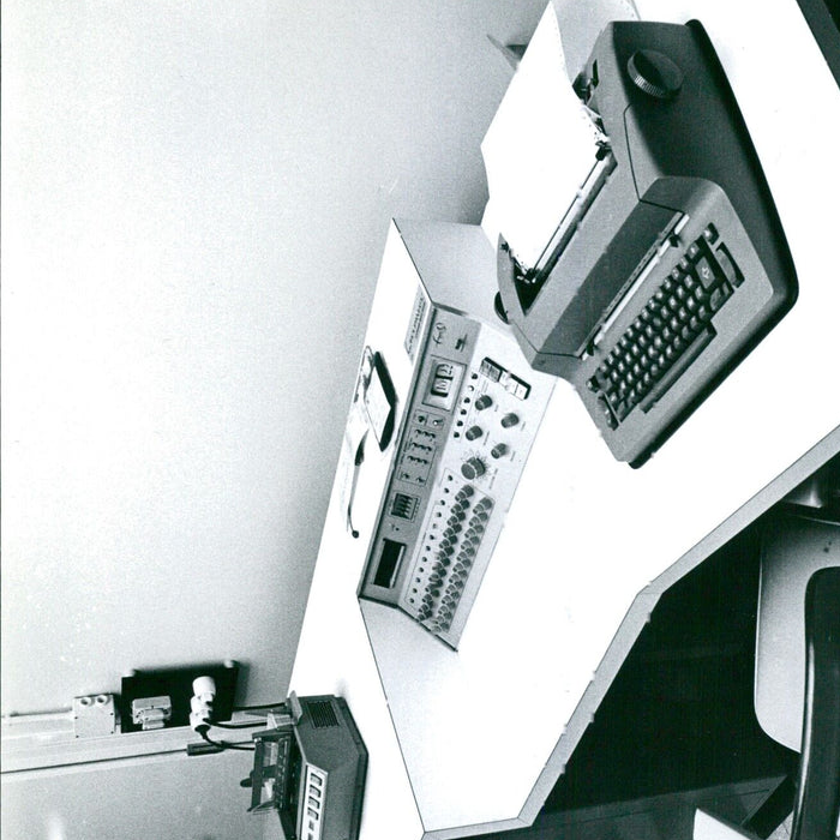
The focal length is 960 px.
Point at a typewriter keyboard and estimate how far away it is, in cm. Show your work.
Position in the image: (666, 330)
Opposite edges: (605, 414), (726, 247)
Size in the image = sqrt((726 - 605)^2 + (414 - 247)^2) = 206 px
Real size: about 24.0 cm
Distance = focal length * real size / size in the image = 960 * 24.0 / 206 = 111.8 cm
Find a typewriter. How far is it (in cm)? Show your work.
Position in the image: (654, 241)
Opposite edges: (627, 461), (684, 27)
Size in the image = sqrt((684 - 627)^2 + (461 - 27)^2) = 438 px
Real size: about 48.9 cm
Distance = focal length * real size / size in the image = 960 * 48.9 / 438 = 107.2 cm
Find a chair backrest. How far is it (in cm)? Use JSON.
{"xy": [834, 718], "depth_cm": 106.8}
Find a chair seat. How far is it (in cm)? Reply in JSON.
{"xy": [790, 653], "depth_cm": 143.8}
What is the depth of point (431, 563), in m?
1.767
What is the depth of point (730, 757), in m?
1.808
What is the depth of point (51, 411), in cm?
172.6
